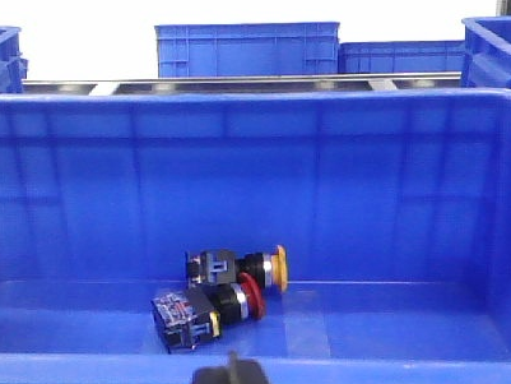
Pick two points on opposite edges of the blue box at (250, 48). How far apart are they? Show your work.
Real size ~ 36.7 cm
Edge pixels: (159, 51), (337, 47)
Size in pixels = sqrt((337 - 159)**2 + (51 - 47)**2) = 178 px
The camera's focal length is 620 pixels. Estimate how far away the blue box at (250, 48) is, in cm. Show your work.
Distance from the camera = focal length * real size / size in pixels = 620 * 36.7 / 178 = 127.8 cm
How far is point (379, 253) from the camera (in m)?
0.487
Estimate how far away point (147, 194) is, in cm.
48.0
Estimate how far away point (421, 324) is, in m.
0.449
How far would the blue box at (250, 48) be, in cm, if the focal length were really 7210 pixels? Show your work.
Distance from the camera = focal length * real size / size in pixels = 7210 * 36.7 / 178 = 1486.6 cm
